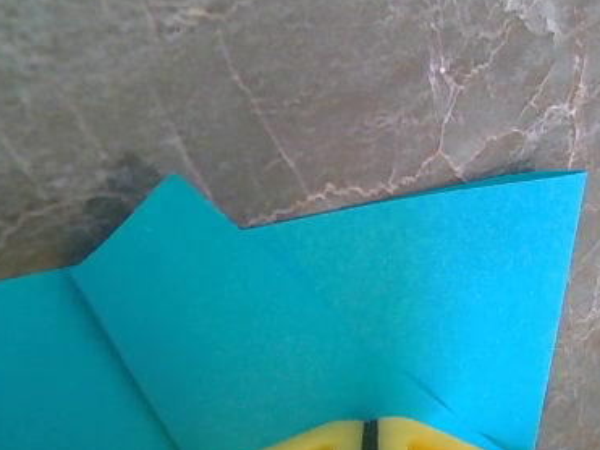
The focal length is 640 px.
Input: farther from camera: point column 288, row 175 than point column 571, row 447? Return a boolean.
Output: false
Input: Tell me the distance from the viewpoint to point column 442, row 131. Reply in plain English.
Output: 8.6 cm from the camera.
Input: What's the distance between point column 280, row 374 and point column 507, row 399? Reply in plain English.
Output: Straight line: 5.2 cm.
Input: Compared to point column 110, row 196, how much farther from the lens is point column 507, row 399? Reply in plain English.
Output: by 4.9 cm
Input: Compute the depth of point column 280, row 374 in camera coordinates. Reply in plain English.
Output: 8.0 cm, roughly.
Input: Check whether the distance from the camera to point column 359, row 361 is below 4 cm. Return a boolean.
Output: false
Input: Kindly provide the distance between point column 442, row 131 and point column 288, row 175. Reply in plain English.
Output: They're about 2.5 cm apart.
